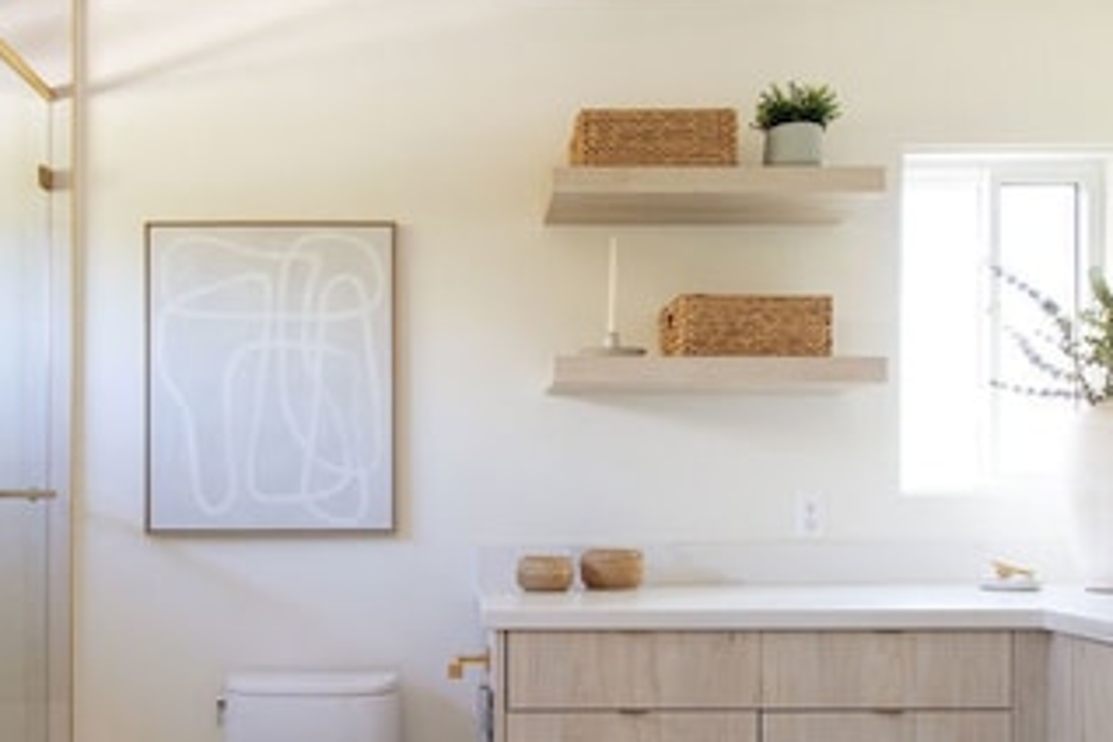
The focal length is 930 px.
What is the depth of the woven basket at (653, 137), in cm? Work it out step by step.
Opposite edges: (570, 137), (738, 137)
Actual size ≈ 38.8 cm
Size in the image = 738 - 570 = 168 px
Depth = focal length × actual size / size in the image = 930 × 38.8 / 168 = 214.8 cm
